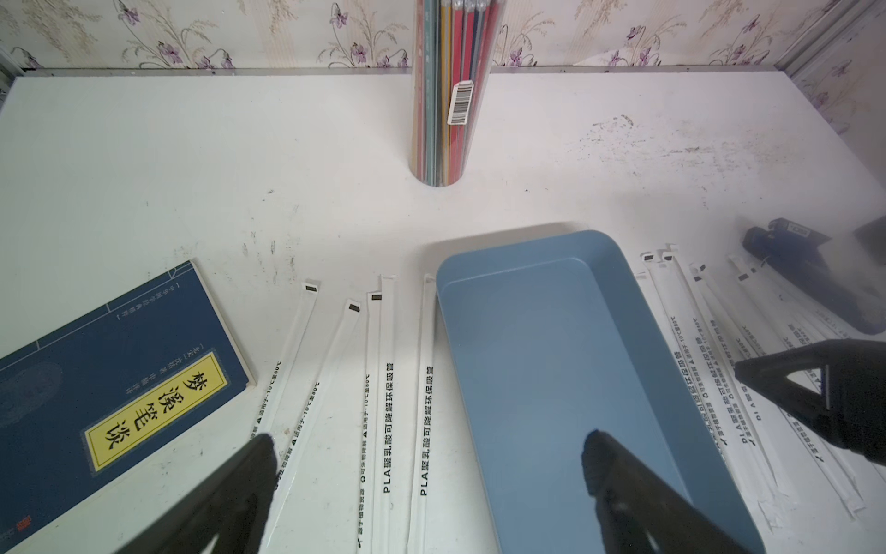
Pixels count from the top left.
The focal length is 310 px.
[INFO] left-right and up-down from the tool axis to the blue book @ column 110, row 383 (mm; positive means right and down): [-253, 90]
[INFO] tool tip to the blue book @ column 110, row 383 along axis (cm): 11
